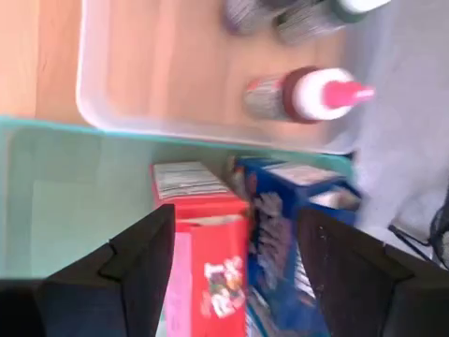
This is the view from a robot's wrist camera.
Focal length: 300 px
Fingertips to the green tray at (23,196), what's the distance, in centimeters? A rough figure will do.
19 cm.

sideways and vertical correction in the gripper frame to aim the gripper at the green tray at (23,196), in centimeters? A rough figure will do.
Left: 15 cm, down: 5 cm.

